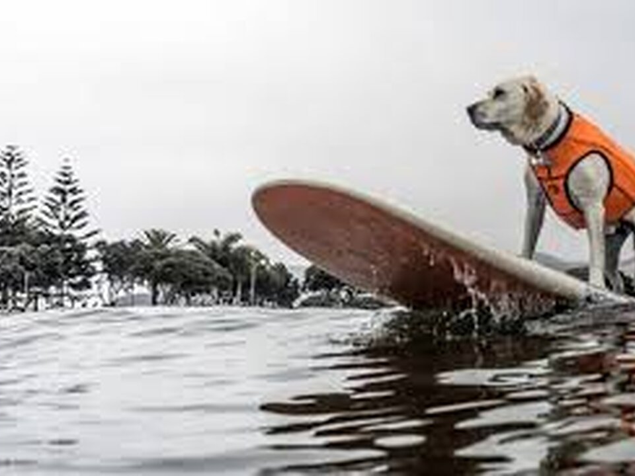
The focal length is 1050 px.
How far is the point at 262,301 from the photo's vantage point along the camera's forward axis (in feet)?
126

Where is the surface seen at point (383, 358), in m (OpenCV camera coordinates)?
(0.32, 0.59, 5.12)

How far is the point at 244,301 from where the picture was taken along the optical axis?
37.5 metres

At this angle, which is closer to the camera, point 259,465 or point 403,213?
point 259,465

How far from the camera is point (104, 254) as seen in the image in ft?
134

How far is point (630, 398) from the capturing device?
3.63m

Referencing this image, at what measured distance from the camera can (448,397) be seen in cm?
390

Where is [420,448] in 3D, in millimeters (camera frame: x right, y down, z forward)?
(301, 618, 3070)

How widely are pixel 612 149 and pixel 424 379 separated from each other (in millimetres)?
3628

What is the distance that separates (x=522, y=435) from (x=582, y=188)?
4387mm

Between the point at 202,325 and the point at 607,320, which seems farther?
the point at 202,325

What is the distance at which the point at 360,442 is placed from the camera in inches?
127

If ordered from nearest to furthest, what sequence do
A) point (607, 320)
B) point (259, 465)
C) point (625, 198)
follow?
point (259, 465) < point (607, 320) < point (625, 198)

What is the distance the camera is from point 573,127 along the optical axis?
290 inches

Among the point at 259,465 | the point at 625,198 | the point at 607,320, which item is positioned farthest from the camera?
the point at 625,198

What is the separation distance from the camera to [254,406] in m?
4.18

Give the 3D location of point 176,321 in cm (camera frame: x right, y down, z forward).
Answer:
(-112, 66, 834)

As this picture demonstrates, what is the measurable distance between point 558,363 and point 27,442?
7.28 feet

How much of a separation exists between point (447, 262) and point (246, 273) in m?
31.8

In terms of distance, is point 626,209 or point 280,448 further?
point 626,209

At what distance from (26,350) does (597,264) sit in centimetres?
399

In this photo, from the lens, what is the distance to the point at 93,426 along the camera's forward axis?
4.10m

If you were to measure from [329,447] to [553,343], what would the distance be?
2.24m
